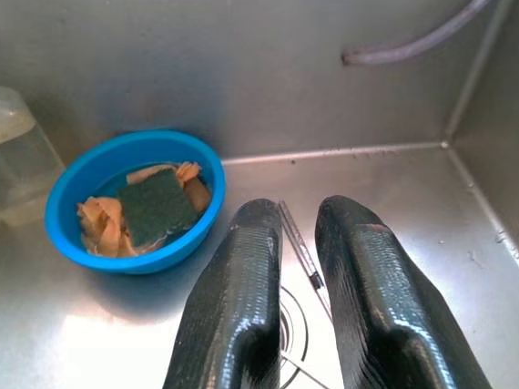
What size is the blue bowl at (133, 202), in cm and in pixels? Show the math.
Actual size ≈ 16.3 cm
Edge pixels: (47, 202), (222, 202)
Size in the image = 222 − 47 = 175 px
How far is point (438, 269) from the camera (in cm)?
34.6
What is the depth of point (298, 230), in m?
0.378
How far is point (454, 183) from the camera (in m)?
0.408
